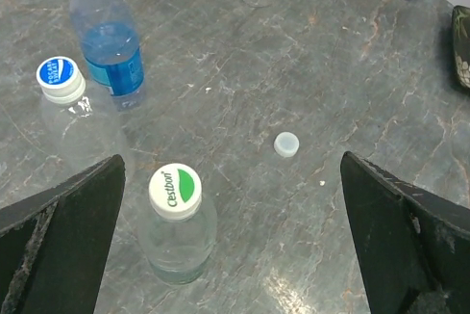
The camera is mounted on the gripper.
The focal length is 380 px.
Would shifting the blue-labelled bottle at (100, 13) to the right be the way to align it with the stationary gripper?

yes

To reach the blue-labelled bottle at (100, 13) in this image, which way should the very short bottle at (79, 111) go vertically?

up

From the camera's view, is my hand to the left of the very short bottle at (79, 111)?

no

